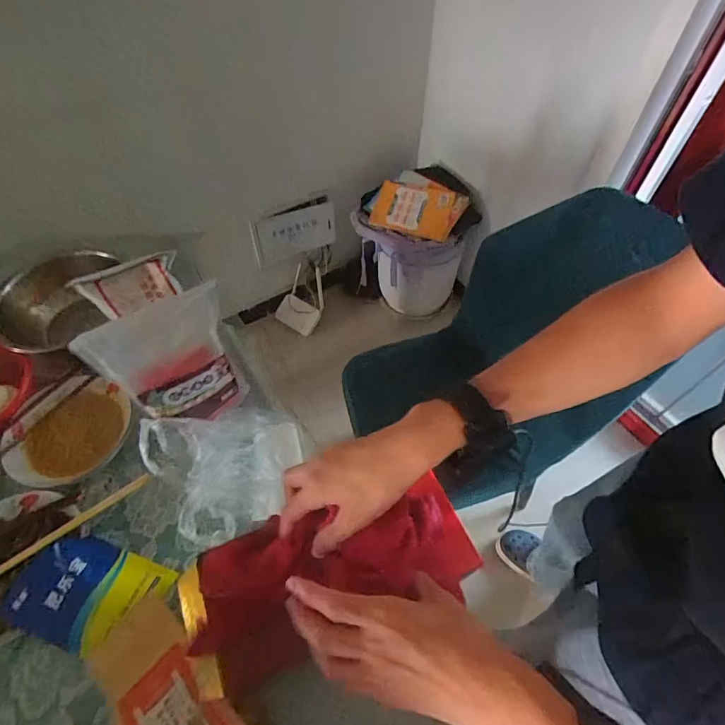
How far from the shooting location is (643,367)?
33.9 centimetres

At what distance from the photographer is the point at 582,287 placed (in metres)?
1.09

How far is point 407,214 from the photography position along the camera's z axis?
1443 mm

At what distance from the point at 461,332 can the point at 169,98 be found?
933 mm

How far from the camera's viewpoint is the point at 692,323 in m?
0.32

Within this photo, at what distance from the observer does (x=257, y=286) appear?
1.64m

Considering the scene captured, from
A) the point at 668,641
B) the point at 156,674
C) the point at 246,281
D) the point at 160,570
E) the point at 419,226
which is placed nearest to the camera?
the point at 668,641

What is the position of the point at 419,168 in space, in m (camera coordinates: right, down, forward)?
(0.206, -0.703, 1.535)

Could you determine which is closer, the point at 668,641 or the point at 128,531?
the point at 668,641

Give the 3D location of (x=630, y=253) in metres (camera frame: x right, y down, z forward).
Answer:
(0.635, -0.259, 1.003)

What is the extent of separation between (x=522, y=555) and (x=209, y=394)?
3.482 feet

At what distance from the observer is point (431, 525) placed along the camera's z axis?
411mm

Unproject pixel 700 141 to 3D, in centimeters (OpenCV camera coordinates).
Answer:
(75.6, -49.4, 94.7)

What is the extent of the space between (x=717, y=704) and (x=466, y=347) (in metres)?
0.94

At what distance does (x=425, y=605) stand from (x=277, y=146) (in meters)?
1.20

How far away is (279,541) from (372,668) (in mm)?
129

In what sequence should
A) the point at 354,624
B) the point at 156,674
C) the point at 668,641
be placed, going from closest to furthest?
1. the point at 354,624
2. the point at 668,641
3. the point at 156,674

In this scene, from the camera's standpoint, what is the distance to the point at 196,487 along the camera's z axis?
21.00 inches

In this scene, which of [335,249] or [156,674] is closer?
[156,674]

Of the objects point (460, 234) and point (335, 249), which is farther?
point (335, 249)

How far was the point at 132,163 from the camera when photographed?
1.22 metres

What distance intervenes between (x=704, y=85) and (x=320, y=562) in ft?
4.21

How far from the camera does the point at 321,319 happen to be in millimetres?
1792
